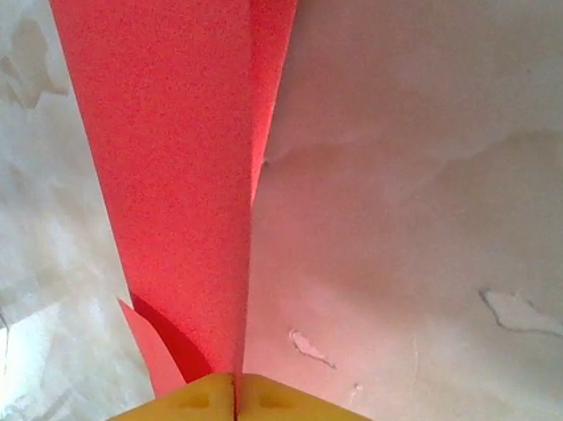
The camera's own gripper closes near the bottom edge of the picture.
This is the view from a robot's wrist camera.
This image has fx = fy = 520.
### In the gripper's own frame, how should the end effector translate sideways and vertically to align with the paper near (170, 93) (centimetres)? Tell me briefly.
Move 1.4 cm left and 4.4 cm up.

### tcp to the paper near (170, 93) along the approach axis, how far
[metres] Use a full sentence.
Depth-wise, along the approach, the paper near (170, 93) lies in front of the fingers by 0.048 m.

